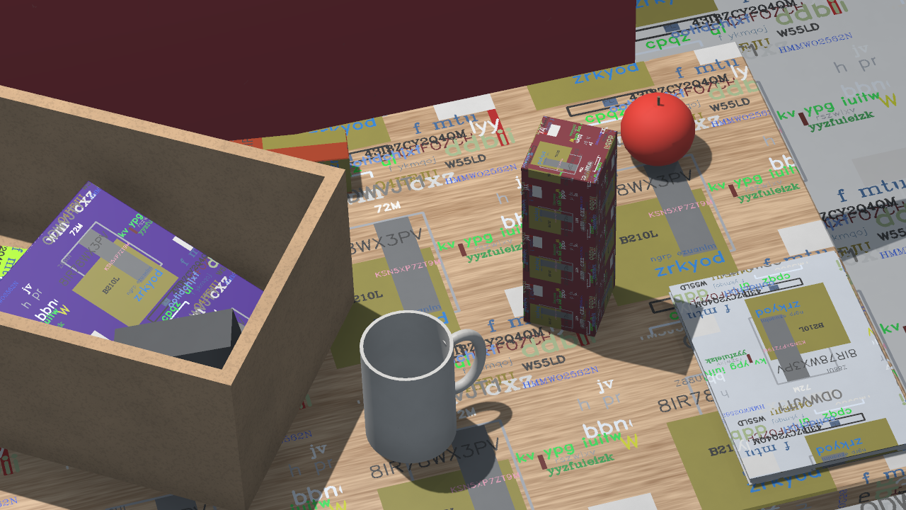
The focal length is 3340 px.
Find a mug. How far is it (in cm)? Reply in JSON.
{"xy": [413, 384], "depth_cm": 282.2}
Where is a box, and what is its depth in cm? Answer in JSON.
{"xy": [569, 225], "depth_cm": 289.5}
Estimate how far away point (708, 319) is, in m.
2.99
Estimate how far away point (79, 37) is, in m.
3.48
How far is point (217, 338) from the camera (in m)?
2.83
